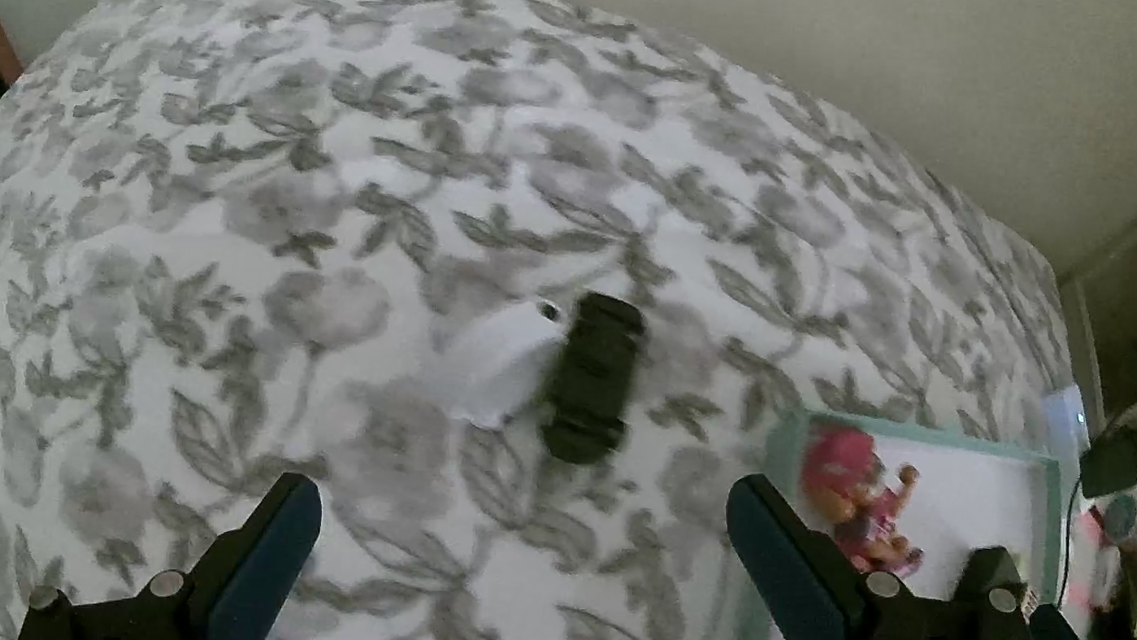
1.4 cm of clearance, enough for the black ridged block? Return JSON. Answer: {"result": false}
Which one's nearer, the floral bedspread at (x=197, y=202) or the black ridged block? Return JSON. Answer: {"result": "black ridged block"}
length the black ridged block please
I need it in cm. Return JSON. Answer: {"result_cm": 7.4}
